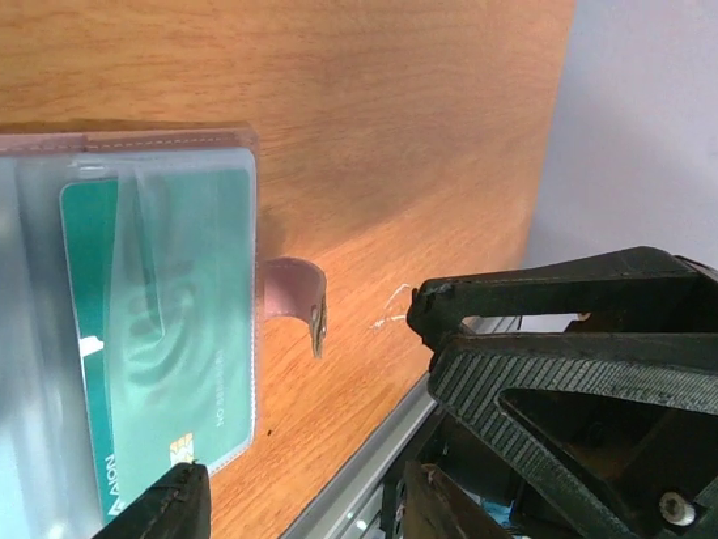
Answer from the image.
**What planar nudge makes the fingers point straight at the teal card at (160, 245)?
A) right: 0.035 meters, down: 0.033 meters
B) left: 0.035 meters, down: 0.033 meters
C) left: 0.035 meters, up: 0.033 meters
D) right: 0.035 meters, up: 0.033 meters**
C

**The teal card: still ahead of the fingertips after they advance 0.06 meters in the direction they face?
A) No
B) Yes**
A

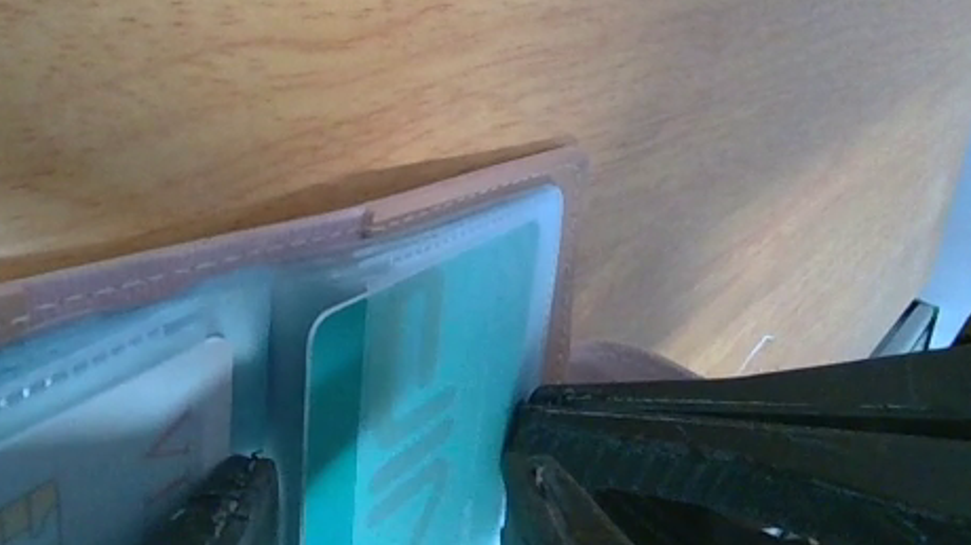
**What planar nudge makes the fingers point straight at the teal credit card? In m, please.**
right: 0.004 meters, up: 0.005 meters

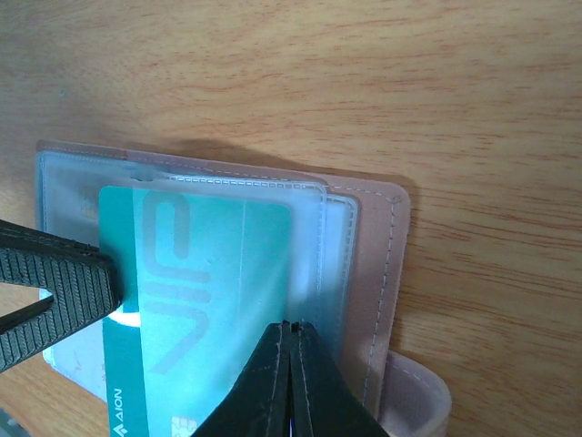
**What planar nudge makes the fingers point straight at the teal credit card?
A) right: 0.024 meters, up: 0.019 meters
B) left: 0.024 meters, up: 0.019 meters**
B

